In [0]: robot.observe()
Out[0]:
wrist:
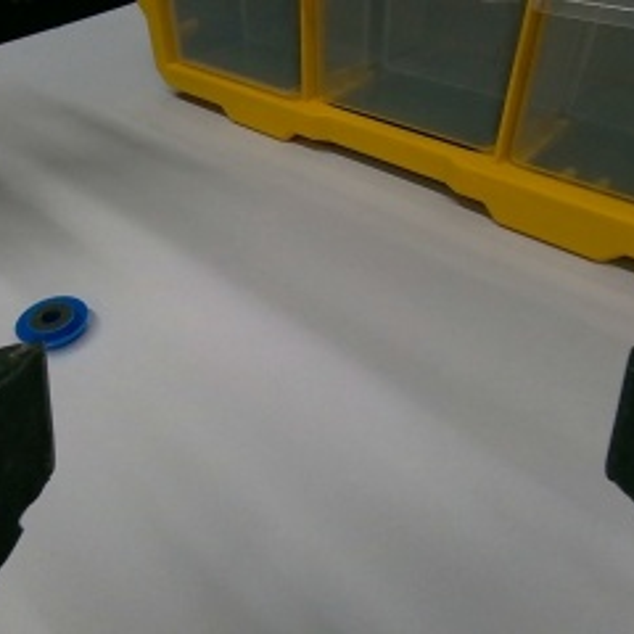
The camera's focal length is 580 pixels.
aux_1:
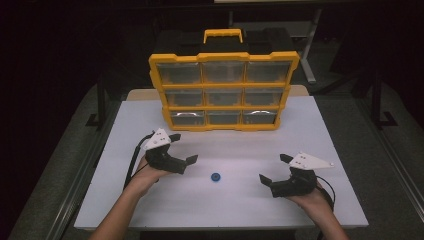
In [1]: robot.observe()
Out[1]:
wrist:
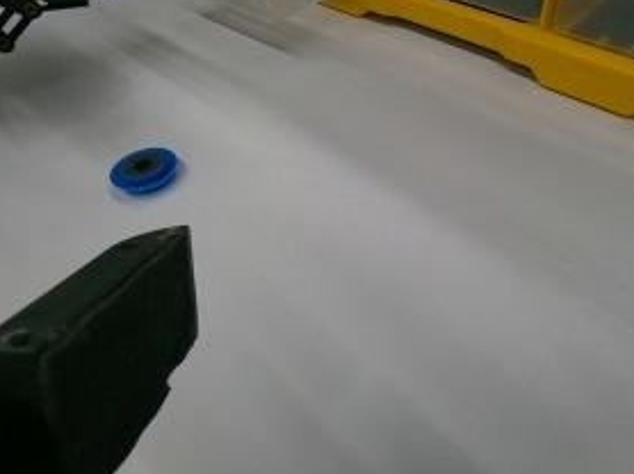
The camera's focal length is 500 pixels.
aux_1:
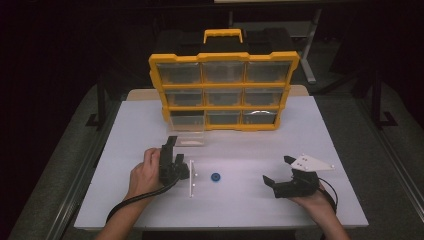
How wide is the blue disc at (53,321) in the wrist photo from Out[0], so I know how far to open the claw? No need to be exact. 0.03 metres
